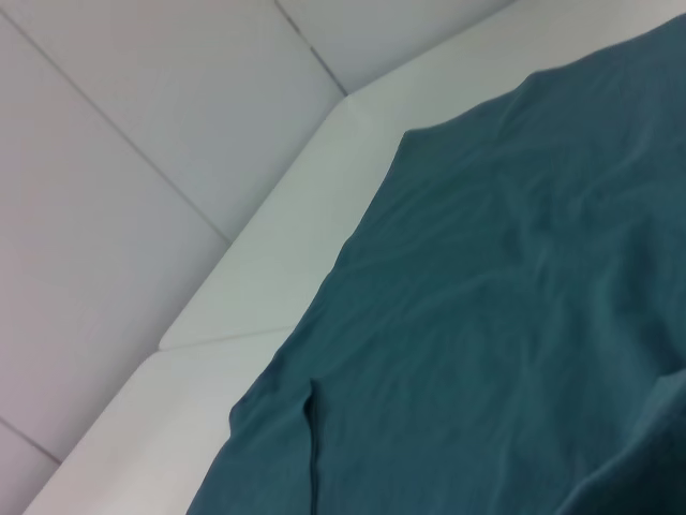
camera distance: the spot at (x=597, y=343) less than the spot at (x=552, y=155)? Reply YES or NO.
YES.

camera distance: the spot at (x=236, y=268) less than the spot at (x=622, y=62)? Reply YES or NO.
NO.

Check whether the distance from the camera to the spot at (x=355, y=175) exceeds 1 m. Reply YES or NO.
NO.

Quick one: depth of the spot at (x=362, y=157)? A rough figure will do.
0.87 m.

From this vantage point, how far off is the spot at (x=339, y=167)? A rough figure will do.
0.90 m.

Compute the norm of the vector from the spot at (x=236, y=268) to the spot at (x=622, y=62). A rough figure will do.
0.53 m.

